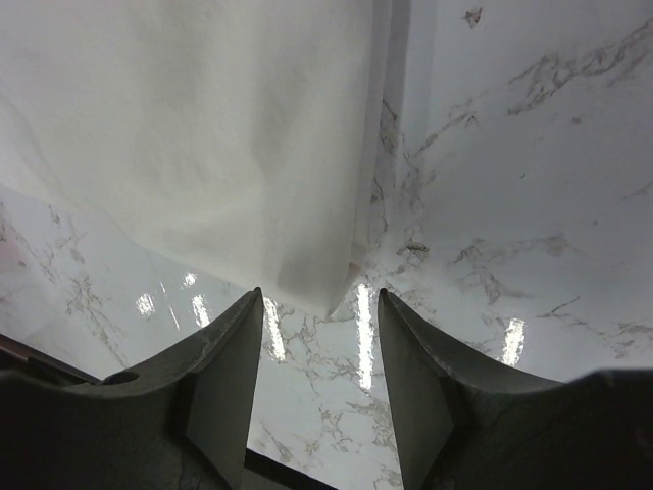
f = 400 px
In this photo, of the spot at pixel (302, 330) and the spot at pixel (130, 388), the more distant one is the spot at pixel (302, 330).
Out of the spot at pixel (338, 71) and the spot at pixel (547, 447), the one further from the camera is the spot at pixel (338, 71).
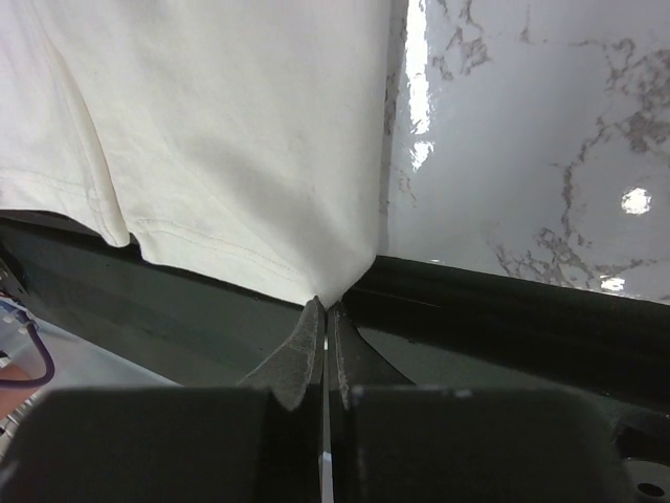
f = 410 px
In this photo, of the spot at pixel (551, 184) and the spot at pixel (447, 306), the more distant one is the spot at pixel (447, 306).
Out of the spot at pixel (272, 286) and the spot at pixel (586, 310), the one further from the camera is the spot at pixel (272, 286).
